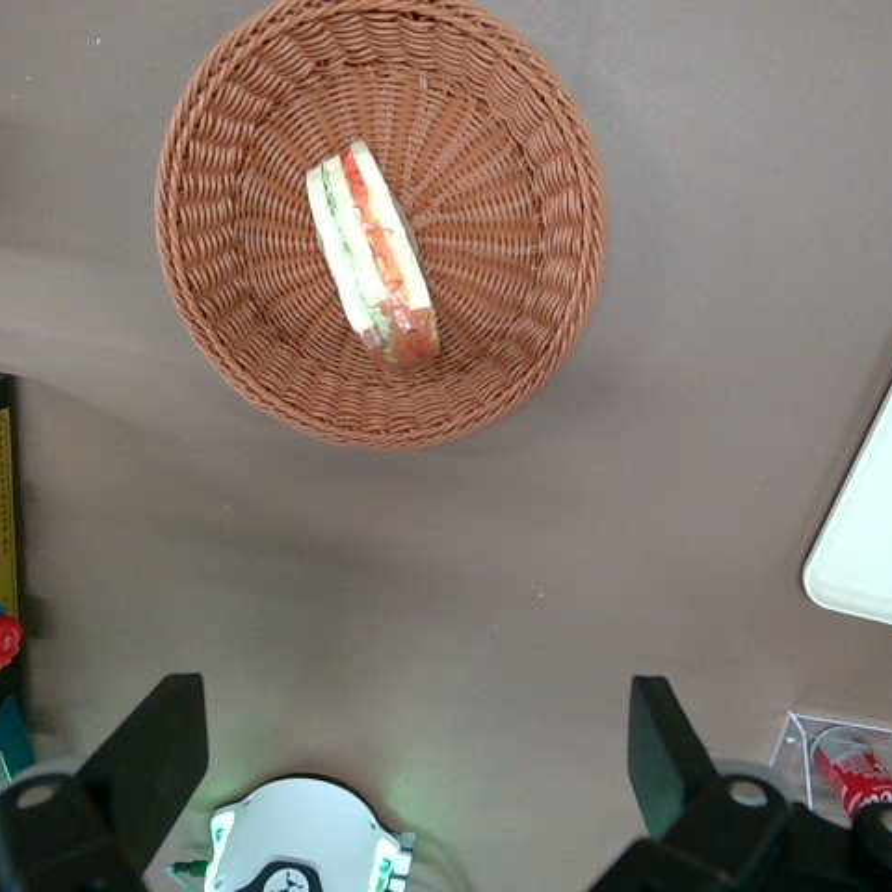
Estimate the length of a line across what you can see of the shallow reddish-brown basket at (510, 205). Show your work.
True span: about 29.1 cm
Edges: (155, 223), (604, 223)
Span in the image = 604 - 155 = 449 px
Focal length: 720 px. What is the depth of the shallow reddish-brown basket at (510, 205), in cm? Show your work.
Distance from the camera = focal length * true span / span in the image = 720 * 29.1 / 449 = 46.7 cm
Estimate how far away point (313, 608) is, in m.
0.634
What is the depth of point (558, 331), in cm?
48.9
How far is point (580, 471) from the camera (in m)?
0.583
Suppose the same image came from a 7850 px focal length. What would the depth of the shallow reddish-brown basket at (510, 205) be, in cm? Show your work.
Distance from the camera = focal length * true span / span in the image = 7850 * 29.1 / 449 = 508.8 cm
